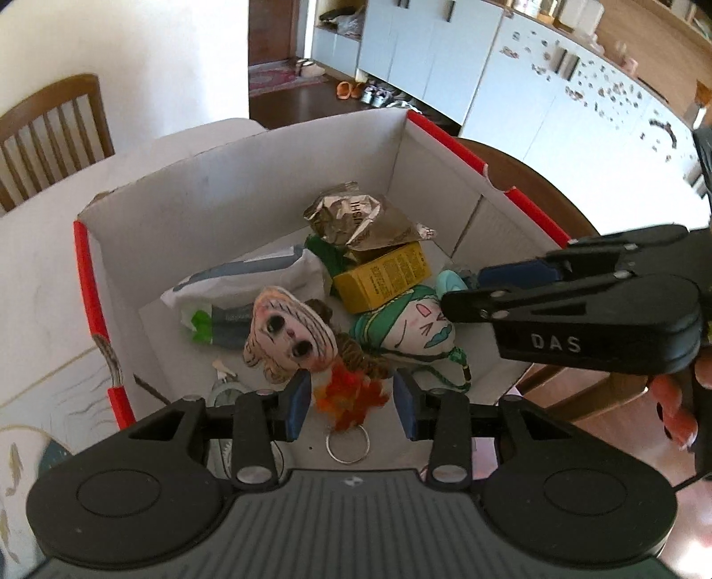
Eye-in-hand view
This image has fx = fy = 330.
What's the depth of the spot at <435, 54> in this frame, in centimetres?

That's 149.2 centimetres.

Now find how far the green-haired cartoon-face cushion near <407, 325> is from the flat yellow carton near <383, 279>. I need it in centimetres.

Straight line: 3.9 centimetres.

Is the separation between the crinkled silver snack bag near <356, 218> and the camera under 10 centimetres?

nope

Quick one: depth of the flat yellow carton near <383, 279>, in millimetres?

I'd estimate 230 millimetres.

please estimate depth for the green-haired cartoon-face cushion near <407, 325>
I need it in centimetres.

Roughly 21.0 centimetres from the viewpoint.

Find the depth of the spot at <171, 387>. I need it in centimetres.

Approximately 20.3 centimetres.

